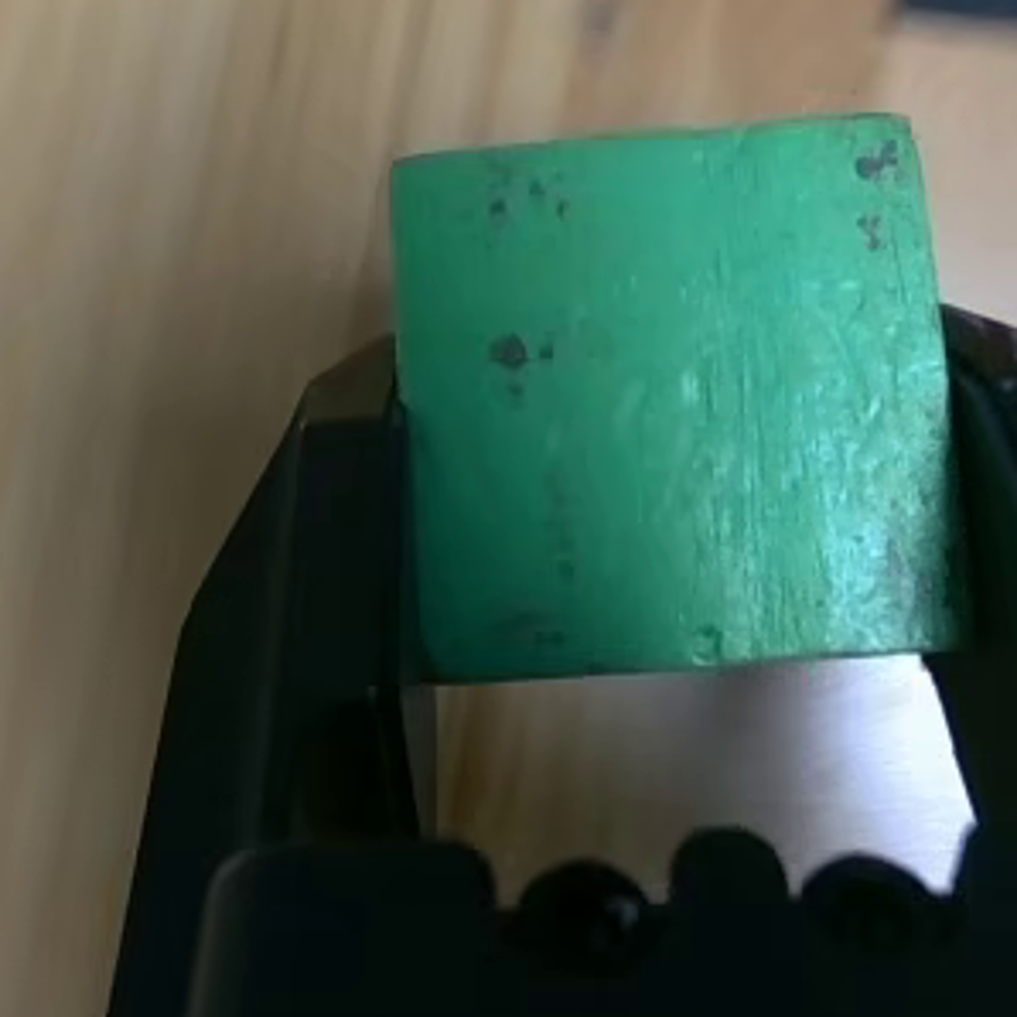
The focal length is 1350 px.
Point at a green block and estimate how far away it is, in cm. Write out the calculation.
Location: (674, 346)
Opposite edges: (406, 419), (944, 379)
Apparent span = √((944 − 406)² + (419 − 379)²) = 539 px
Real span ≈ 4.0 cm
Distance = focal length × real span ÷ apparent span = 1350 × 4.0 ÷ 539 = 10.0 cm
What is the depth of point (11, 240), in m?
0.161
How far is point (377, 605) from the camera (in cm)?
8.6
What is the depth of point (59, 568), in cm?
15.3
